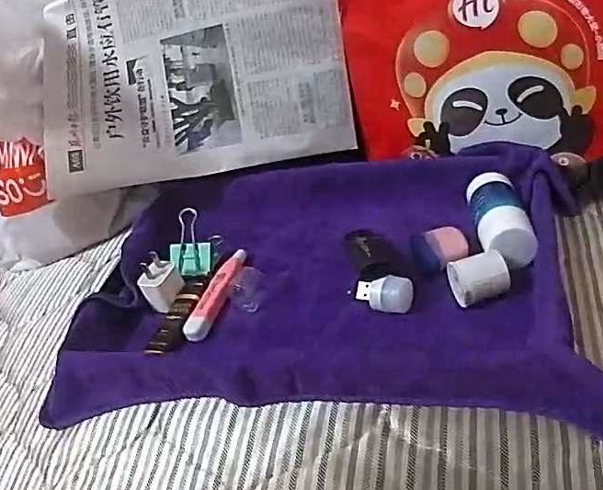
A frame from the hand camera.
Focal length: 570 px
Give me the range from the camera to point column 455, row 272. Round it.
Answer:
33 cm
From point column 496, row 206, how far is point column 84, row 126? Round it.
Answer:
34 cm
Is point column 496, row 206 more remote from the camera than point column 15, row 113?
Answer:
No
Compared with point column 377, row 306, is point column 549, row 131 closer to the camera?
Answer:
No
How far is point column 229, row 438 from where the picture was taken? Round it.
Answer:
32 cm
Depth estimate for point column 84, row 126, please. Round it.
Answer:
46 cm
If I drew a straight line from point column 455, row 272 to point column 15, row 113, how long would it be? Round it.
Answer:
39 cm
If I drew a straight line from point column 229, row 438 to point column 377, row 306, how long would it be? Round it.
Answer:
12 cm
